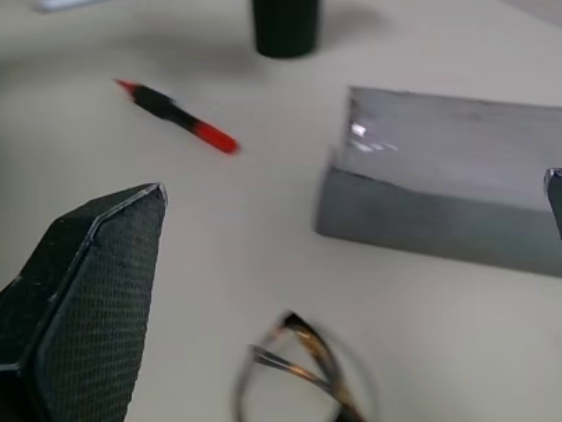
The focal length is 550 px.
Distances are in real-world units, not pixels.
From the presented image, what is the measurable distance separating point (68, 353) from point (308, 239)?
239mm

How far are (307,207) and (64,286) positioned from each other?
26.0 cm

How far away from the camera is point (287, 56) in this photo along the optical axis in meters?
0.471

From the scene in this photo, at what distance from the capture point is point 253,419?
0.726 ft

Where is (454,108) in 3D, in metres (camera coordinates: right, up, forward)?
(0.107, 0.063, 0.330)

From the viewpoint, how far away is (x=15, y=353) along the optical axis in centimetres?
5.8

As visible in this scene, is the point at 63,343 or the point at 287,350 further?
the point at 287,350

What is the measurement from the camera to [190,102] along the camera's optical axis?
16.61 inches

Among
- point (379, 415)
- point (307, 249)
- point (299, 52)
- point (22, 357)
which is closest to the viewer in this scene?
point (22, 357)

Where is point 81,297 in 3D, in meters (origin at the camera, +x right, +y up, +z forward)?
(-0.024, -0.010, 0.067)

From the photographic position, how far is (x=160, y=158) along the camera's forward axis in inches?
14.30

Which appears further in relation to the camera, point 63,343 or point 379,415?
point 379,415

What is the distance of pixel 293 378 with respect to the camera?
0.235 m

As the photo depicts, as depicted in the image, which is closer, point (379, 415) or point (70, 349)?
point (70, 349)

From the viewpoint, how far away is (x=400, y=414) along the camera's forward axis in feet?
0.724

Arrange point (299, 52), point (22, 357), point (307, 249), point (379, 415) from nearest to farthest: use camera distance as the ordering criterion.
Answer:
point (22, 357) < point (379, 415) < point (307, 249) < point (299, 52)

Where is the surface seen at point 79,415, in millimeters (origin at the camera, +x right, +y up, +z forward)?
(-23, -24, 67)

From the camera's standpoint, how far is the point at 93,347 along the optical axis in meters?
0.070

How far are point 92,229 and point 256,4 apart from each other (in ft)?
1.350

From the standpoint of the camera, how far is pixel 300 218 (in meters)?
0.314

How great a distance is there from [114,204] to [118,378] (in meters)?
0.024

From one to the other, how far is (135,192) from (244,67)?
1.300ft

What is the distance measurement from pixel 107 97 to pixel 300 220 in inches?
8.24
